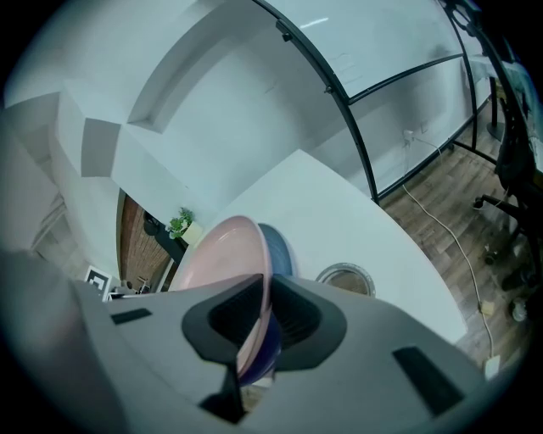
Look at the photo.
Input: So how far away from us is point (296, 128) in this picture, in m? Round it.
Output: 0.59 metres
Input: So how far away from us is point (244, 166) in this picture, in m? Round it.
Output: 0.70 metres
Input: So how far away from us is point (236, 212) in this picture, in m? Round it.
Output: 0.49 metres
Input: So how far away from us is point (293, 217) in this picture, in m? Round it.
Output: 0.25 metres
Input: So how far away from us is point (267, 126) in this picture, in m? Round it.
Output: 0.58 metres
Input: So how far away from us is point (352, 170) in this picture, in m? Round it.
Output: 0.71 metres
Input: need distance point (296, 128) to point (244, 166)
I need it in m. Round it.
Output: 0.35 metres
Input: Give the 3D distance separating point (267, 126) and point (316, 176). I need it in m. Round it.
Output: 0.48 metres
